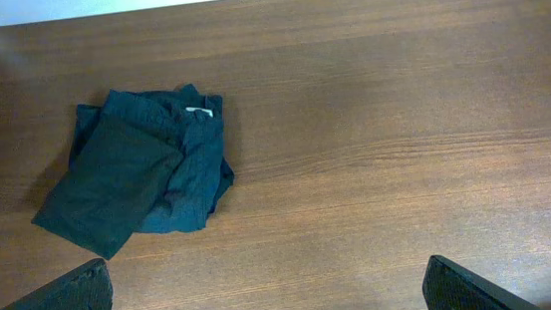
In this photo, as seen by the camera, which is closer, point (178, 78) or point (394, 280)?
point (394, 280)

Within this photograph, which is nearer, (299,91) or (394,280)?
(394,280)

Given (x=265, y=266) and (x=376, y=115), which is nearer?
(x=265, y=266)

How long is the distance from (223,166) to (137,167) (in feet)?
0.444

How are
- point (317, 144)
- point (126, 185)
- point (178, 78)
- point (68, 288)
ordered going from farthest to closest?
point (178, 78), point (317, 144), point (126, 185), point (68, 288)

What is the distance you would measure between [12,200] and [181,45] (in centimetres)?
41.2

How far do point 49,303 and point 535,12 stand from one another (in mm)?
905

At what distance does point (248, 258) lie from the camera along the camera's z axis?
0.497 metres

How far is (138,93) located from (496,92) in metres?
0.665

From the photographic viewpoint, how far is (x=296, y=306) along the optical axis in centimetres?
47.1

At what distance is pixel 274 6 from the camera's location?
0.690 meters

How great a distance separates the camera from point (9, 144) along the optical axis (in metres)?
0.574

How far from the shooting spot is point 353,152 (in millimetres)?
561

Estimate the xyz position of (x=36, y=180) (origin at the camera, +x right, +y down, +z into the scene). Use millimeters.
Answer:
(-413, 45, 546)

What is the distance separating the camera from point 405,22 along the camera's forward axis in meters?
0.668

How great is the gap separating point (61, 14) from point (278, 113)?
519 millimetres

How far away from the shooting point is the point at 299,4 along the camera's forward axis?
69.1cm

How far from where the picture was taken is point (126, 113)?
540mm

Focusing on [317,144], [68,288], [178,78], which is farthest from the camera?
[178,78]

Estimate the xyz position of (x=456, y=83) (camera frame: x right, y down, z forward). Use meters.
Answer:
(0.341, -0.135, 0.612)

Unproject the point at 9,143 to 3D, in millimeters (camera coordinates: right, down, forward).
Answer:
(-484, -22, 575)

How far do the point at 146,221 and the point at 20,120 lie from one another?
0.350m

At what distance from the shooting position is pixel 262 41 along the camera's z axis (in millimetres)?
654
